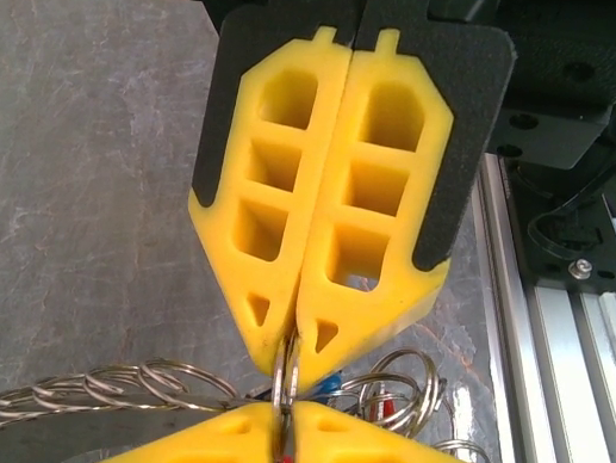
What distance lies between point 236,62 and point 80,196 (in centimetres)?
30.0

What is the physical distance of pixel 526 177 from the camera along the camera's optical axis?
0.36 m

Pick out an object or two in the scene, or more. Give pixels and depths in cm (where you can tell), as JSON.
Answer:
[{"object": "keyring", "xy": [82, 394]}, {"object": "tabletop", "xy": [47, 178], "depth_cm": 35.3}]

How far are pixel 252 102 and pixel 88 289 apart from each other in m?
0.25

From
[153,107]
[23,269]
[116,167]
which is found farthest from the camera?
[153,107]

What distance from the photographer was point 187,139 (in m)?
0.39

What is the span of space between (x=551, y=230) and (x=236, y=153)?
31.2cm

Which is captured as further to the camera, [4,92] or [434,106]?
[4,92]

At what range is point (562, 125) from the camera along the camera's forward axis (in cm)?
11.7

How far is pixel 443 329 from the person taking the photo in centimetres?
29.6

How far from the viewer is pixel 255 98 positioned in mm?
88

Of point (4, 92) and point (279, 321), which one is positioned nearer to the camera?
point (279, 321)

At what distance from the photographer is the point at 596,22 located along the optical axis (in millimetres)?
100

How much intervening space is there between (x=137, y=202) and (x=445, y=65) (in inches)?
12.02

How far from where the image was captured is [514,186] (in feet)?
1.21

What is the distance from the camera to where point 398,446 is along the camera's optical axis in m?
0.07

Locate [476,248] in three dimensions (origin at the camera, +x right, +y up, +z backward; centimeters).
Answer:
(11.9, -1.2, -34.0)

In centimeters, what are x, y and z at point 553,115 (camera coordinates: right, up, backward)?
(5.8, 2.8, -11.6)
